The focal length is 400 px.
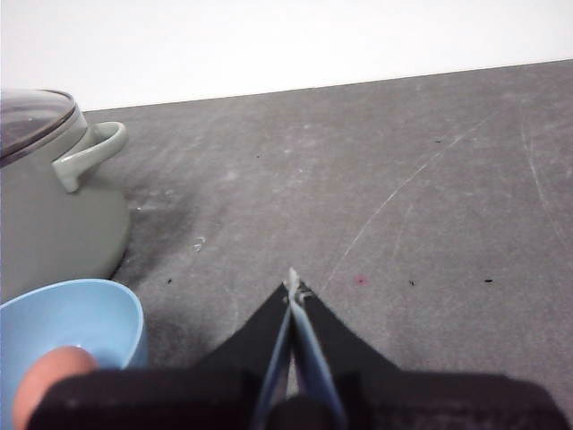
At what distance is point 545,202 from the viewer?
0.362 m

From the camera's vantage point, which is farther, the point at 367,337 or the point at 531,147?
the point at 531,147

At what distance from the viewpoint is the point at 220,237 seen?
38.8cm

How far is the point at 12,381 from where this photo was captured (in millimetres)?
249

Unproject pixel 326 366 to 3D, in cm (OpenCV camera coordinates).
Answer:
(0.6, 3.0, 8.0)

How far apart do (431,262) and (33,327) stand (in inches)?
11.18

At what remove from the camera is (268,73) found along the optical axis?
754mm

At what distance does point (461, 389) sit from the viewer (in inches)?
2.17

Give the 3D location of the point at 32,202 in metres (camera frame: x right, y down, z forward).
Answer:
(-0.168, -0.007, 0.262)

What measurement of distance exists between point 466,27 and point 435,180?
397mm

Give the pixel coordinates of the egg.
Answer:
(49, 376)

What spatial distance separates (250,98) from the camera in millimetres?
762

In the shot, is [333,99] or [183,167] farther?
[333,99]

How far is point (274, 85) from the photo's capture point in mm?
766

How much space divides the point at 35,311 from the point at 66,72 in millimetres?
687

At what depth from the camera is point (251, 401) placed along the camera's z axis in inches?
2.55

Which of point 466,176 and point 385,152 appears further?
point 385,152

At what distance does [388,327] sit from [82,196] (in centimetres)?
23.6
